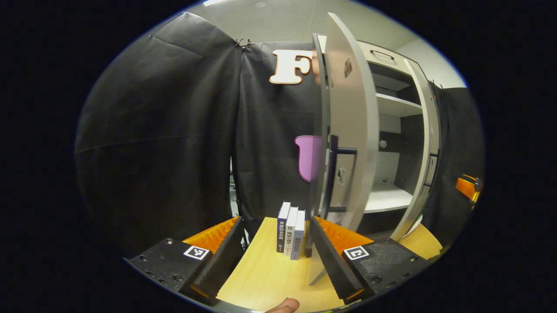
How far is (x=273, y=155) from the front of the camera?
0.779 m

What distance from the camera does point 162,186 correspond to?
32.5 cm

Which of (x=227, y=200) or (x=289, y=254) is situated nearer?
(x=289, y=254)

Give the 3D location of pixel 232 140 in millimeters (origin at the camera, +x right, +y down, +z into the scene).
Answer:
(-244, -110, 715)

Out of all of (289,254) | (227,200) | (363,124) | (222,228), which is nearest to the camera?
(222,228)

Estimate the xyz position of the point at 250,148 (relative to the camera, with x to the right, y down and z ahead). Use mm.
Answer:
(-150, -66, 754)

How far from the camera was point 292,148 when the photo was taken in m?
0.764

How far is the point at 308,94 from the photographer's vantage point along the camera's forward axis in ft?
2.236

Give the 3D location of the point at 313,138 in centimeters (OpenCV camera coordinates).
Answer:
(17.8, -11.3, 66.6)

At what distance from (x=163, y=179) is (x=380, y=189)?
0.915 metres

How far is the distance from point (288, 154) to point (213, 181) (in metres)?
0.430

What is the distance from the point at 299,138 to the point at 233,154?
1.242ft

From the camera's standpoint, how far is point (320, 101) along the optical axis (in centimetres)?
38.0

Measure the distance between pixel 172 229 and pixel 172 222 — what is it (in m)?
0.035

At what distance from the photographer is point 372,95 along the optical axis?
117 mm

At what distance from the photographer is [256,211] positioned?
0.838 metres

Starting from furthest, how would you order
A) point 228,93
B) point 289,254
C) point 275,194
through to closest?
1. point 275,194
2. point 228,93
3. point 289,254

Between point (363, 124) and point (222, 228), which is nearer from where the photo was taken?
point (222, 228)

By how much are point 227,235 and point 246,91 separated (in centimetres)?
79.9

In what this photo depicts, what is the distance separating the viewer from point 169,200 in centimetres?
34.5

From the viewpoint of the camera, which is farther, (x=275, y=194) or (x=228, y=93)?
(x=275, y=194)

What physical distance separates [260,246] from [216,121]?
737mm

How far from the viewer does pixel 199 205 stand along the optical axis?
477mm
